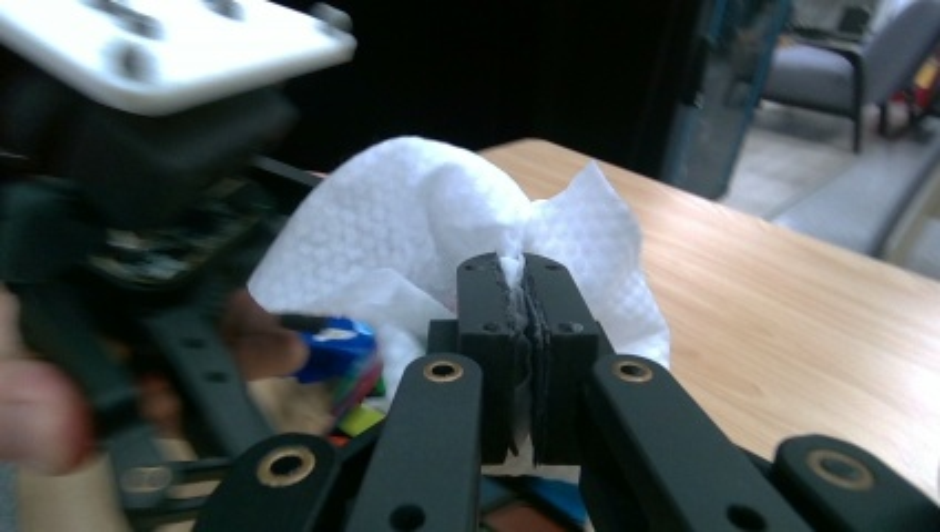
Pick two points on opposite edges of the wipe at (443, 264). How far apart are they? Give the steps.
True size: about 11.0 cm
Edges: (249, 292), (642, 236)
Size in pixels = sqrt((642 - 249)^2 + (292 - 236)^2) = 397 px
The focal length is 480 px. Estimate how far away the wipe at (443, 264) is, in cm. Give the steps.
Depth = focal length * true size / size in pixels = 480 * 11.0 / 397 = 13.3 cm
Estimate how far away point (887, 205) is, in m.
2.04
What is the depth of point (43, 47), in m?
0.06
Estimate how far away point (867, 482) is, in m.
0.06
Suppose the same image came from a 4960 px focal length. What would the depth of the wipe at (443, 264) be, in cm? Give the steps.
Depth = focal length * true size / size in pixels = 4960 * 11.0 / 397 = 137.4 cm
